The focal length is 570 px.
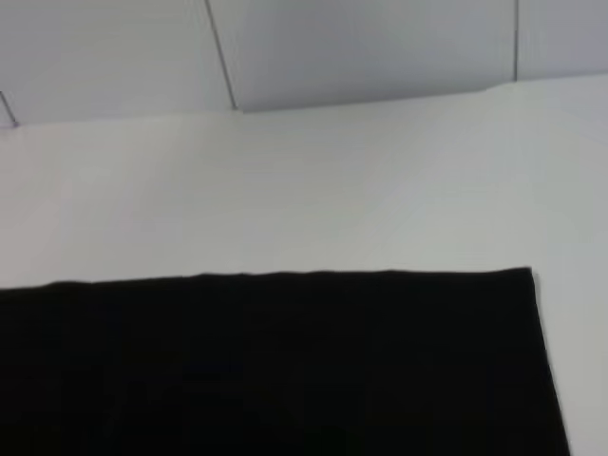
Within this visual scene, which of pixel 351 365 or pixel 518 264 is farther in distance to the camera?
pixel 518 264

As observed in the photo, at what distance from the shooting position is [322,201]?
1.973 feet

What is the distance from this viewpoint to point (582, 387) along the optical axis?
35.7 centimetres

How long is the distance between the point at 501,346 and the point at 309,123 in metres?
0.47

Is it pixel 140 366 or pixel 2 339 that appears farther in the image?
pixel 2 339

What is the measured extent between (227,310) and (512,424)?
23.5 cm

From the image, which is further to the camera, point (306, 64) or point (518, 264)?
point (306, 64)

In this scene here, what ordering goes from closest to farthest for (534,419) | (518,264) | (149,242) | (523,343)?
(534,419) < (523,343) < (518,264) < (149,242)

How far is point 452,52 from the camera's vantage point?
0.77 m

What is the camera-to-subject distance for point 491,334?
0.41 metres

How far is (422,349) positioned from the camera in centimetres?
40.4

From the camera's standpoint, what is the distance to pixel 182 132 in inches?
32.62

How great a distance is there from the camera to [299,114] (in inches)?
32.31

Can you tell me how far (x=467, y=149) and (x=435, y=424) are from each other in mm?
374

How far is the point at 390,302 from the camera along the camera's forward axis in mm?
450

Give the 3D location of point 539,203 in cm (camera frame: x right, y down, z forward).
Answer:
(21.1, -2.4, 53.3)

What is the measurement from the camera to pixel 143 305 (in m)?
0.50

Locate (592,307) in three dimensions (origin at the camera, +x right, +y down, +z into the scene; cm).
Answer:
(20.0, 5.5, 41.2)

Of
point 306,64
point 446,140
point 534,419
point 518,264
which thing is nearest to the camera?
point 534,419

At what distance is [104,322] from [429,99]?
51.9cm

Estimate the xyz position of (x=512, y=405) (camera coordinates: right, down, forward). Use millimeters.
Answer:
(123, 107, 354)

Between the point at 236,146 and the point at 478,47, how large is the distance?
0.34m

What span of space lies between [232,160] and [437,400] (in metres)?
0.45
